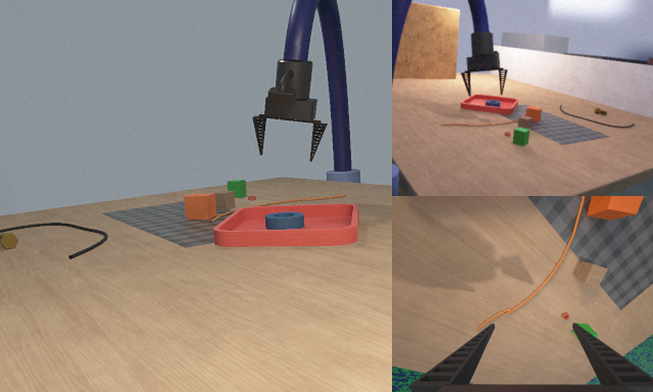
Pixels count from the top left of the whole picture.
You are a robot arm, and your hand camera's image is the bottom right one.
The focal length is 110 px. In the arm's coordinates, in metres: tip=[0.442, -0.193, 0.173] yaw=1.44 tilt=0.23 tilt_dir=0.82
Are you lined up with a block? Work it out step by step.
Block: pixel (591, 273)
Going straight down, the gripper lands at: (524, 294)
Error right in the image ≈ 0.116 m
Error up in the image ≈ 0.045 m
Image right, in the arm's axes = (cos(yaw), sin(yaw)) = (cos(1.44), sin(1.44)) = (0.130, 0.991)
Image up, in the arm's axes = (-sin(yaw), cos(yaw)) = (-0.991, 0.130)
Move = error right × image right + error up × image up = 0.116 × (0.130, 0.991) + 0.045 × (-0.991, 0.130) = (-0.030, 0.121) m
New position = tip + move = (0.442, -0.193) + (-0.030, 0.121) = (0.412, -0.072) m
Distance to move = √((-0.030)² + 0.121²) = 0.125 m
Lined up (within 0.02 m)? 0.125 ≥ 0.02, so no
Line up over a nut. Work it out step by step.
Nut: pixel (566, 317)
Going straight down, the gripper lands at: (524, 294)
Error right in the image ≈ 0.100 m
Error up in the image ≈ -0.070 m
Image right, in the arm's axes = (cos(yaw), sin(yaw)) = (cos(1.44), sin(1.44)) = (0.130, 0.991)
Image up, in the arm's axes = (-sin(yaw), cos(yaw)) = (-0.991, 0.130)
Move = error right × image right + error up × image up = 0.100 × (0.130, 0.991) + (-0.070) × (-0.991, 0.130) = (0.082, 0.090) m
New position = tip + move = (0.442, -0.193) + (0.082, 0.090) = (0.524, -0.103) m
Distance to move = √(0.082² + 0.090²) = 0.122 m
Lined up to begin with (within 0.02 m)? 0.122 ≥ 0.02, so no
